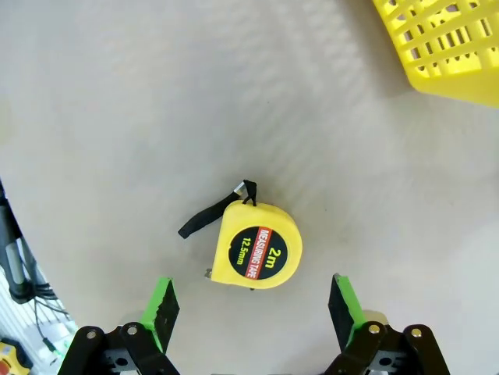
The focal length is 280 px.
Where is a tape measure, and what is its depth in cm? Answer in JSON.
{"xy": [259, 248], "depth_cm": 18.2}
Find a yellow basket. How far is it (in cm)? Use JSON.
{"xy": [460, 70], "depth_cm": 10.7}
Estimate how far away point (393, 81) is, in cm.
17.6
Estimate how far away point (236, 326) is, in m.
0.225
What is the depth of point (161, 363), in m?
0.075
